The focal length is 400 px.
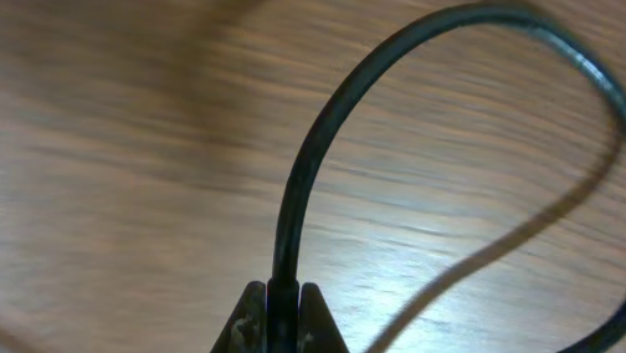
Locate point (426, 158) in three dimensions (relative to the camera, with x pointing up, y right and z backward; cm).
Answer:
(0.6, 3.5, -12.6)

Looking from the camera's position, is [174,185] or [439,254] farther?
[439,254]

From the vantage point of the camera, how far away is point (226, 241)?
126 mm

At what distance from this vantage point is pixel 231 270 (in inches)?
5.15

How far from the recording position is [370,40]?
0.109 metres

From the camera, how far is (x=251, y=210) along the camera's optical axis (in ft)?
0.405

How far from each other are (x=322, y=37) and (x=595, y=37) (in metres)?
0.081

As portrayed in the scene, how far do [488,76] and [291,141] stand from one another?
6.1 centimetres

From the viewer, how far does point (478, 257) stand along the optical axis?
0.145 m

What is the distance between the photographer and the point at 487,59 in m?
0.117

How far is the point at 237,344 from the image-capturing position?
66 millimetres

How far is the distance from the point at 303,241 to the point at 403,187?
0.118 feet

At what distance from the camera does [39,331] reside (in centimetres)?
12.8

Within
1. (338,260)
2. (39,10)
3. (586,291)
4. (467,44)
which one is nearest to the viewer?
(39,10)

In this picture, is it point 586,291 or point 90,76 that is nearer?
point 90,76

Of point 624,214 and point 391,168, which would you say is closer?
point 391,168

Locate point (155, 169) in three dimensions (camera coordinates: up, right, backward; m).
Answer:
(0.002, -0.045, -0.114)

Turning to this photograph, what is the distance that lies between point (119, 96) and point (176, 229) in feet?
0.140

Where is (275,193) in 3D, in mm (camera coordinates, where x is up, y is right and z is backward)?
(-5, -12, -123)

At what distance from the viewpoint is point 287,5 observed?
0.102 m

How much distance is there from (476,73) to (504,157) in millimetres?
30

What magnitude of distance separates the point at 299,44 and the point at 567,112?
86mm

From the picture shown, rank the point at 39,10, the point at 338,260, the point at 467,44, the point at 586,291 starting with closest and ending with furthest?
the point at 39,10 < the point at 467,44 < the point at 338,260 < the point at 586,291
